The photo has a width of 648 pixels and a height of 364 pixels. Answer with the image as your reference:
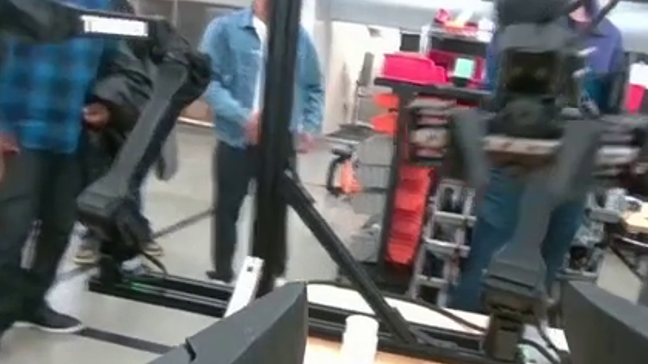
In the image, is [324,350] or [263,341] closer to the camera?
[263,341]

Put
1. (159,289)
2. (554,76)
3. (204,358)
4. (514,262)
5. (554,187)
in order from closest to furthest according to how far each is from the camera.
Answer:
(204,358) < (554,187) < (554,76) < (514,262) < (159,289)

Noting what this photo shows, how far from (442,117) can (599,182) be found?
0.13 metres

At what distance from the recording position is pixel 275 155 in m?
0.68

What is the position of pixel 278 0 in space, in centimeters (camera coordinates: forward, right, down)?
(65.2, -5.4, -22.7)

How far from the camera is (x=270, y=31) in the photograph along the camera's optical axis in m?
0.66

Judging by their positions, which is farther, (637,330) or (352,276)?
(352,276)

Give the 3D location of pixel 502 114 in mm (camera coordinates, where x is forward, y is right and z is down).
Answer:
(390, 144, -54)

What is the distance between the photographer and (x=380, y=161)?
281.0 centimetres

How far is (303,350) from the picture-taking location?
0.10 m

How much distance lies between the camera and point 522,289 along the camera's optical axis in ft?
2.05

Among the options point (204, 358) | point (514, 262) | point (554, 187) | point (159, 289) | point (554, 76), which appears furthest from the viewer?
point (159, 289)

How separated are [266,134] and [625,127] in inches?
17.51

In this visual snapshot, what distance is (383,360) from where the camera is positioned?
2.204ft

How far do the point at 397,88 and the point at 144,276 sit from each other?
213.8cm

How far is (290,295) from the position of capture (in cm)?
9.5

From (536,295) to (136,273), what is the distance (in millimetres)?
601

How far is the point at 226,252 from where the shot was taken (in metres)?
2.55

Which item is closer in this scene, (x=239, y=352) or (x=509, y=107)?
(x=239, y=352)

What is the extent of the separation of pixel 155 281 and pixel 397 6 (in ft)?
14.71

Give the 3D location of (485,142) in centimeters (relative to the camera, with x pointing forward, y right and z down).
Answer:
(36.1, 12.1, -2.9)

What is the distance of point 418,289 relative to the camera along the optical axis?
2.56 m

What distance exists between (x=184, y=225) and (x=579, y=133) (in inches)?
136.16
